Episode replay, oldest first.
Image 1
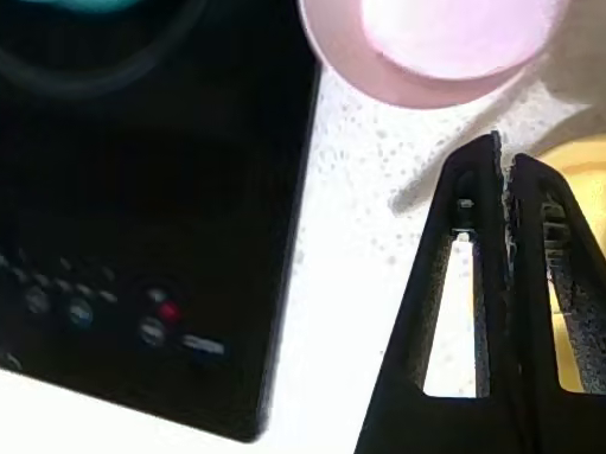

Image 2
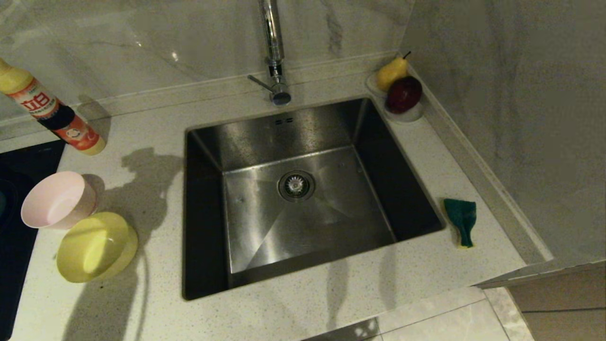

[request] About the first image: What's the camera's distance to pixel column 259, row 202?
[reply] Measured from the camera, pixel column 259, row 202 is 39.5cm away.
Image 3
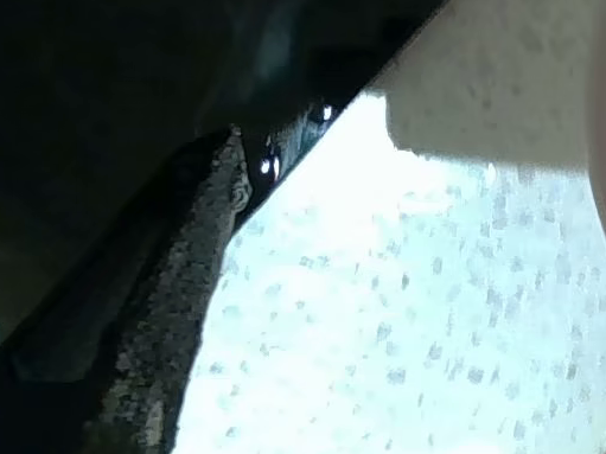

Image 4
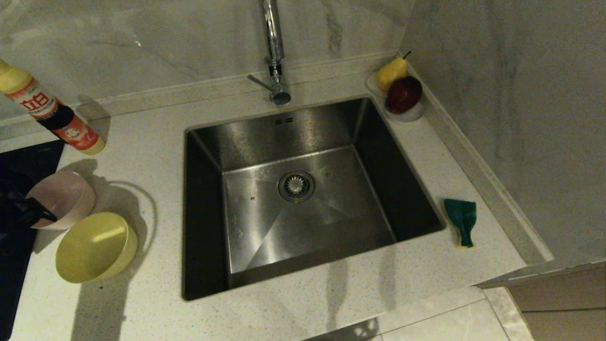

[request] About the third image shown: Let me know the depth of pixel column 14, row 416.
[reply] Pixel column 14, row 416 is at a depth of 7.7cm.
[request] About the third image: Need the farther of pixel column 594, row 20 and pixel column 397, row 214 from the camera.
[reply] Of pixel column 594, row 20 and pixel column 397, row 214, the one with the larger depth is pixel column 397, row 214.
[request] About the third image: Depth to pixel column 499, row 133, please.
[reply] The z-distance from the camera to pixel column 499, row 133 is 15.5cm.
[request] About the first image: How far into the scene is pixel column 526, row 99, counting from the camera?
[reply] Pixel column 526, row 99 is at a depth of 33.9cm.
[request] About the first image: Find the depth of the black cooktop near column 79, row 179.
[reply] The photo places the black cooktop near column 79, row 179 at a depth of 44.3cm.
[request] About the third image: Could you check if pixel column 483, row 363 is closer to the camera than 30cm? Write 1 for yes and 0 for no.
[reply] 1
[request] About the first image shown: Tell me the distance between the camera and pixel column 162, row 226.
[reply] Looking through the camera, pixel column 162, row 226 is about 41.9cm away.
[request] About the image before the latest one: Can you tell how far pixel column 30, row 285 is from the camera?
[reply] Pixel column 30, row 285 sits 19.7cm from the camera.
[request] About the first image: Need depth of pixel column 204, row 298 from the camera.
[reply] From the lens, pixel column 204, row 298 is about 40.8cm away.
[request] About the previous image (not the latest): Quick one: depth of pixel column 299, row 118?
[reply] Pixel column 299, row 118 is at a depth of 16.3cm.
